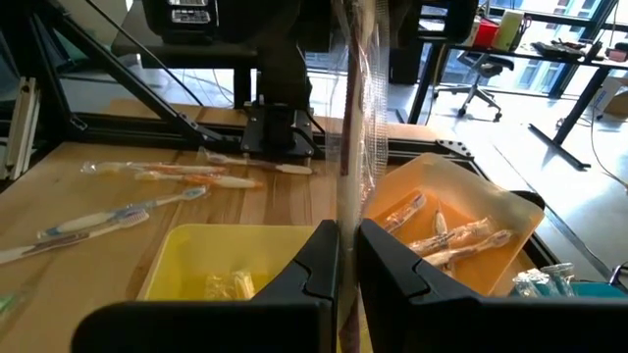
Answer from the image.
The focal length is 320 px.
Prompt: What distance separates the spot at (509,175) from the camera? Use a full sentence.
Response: In camera coordinates, the spot at (509,175) has a depth of 232.9 centimetres.

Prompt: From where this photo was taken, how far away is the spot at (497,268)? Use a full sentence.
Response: The depth of the spot at (497,268) is 39.8 centimetres.

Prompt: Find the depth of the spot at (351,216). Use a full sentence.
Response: From the viewpoint of this photo, the spot at (351,216) is 9.7 centimetres away.

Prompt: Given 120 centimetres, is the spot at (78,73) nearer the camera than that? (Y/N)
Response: N.

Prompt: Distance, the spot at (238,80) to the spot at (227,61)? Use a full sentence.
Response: Measured point to point, the spot at (238,80) and the spot at (227,61) are 6.8 centimetres apart.

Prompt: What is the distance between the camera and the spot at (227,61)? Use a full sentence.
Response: From the viewpoint of this photo, the spot at (227,61) is 85.5 centimetres away.

